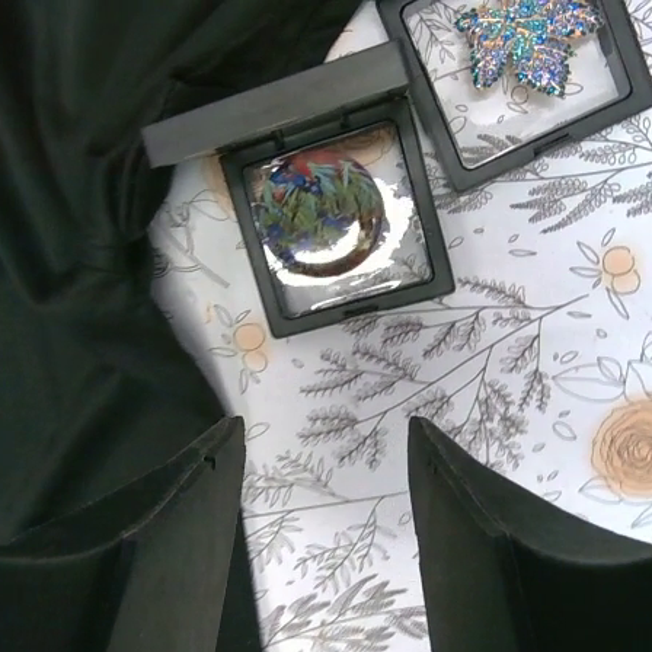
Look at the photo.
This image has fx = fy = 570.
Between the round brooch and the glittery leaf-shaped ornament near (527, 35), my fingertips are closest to the round brooch.
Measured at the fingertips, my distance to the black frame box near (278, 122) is 0.077 metres.
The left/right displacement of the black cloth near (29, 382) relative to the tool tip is 0.125 metres left.
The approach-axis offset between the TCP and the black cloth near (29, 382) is 0.064 metres.
